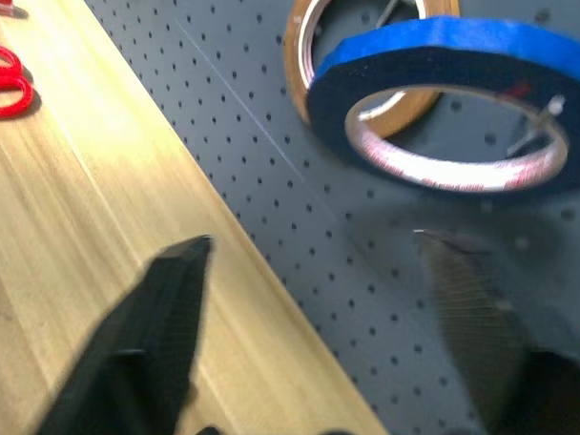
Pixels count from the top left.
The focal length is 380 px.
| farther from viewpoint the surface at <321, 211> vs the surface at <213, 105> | surface at <213, 105> |
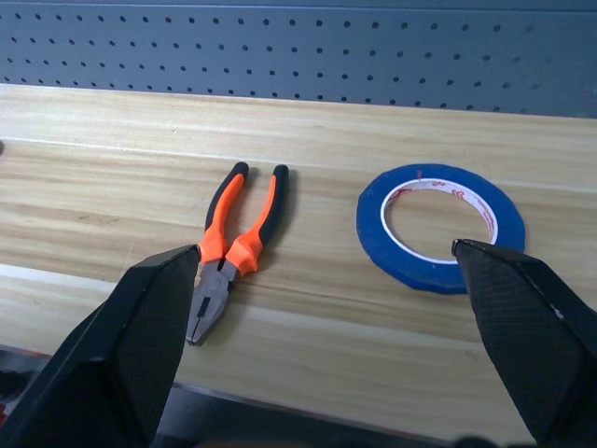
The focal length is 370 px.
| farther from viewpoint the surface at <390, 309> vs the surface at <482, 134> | surface at <482, 134> |
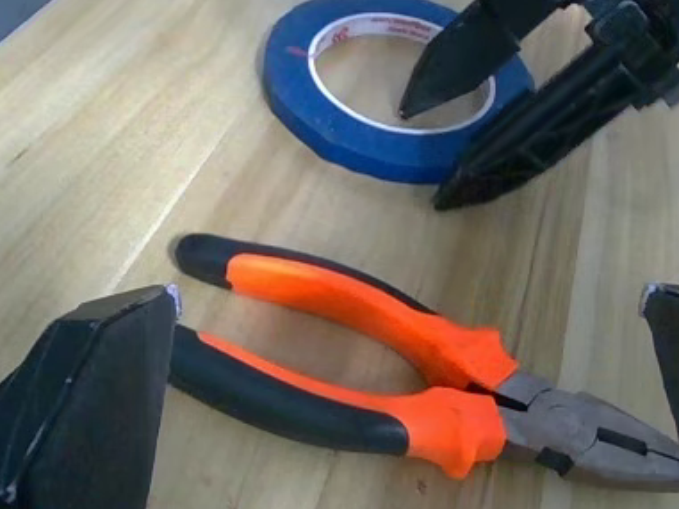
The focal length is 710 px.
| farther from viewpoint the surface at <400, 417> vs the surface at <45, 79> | surface at <45, 79> |
